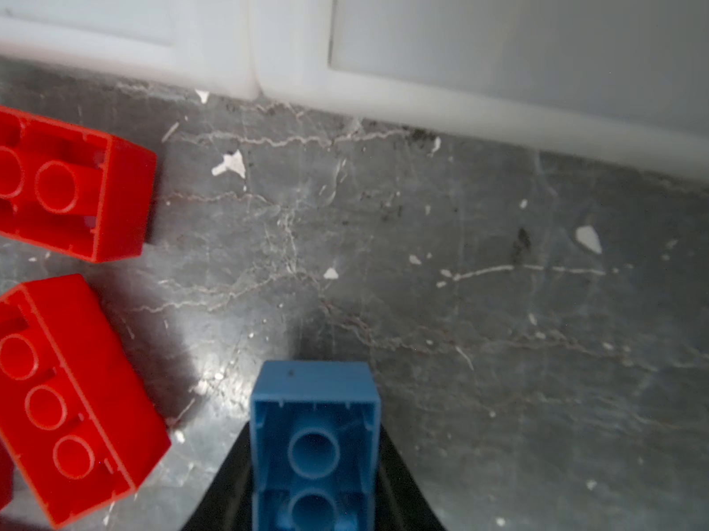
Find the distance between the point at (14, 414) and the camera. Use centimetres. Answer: Close to 7.7 centimetres.
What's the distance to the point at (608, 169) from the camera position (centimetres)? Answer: Roughly 9.7 centimetres from the viewpoint.
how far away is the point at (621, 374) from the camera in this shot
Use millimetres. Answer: That's 104 millimetres.
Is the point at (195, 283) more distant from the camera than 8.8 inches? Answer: no
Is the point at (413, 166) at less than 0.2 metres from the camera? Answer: yes
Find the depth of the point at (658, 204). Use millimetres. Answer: It's 99 millimetres away.
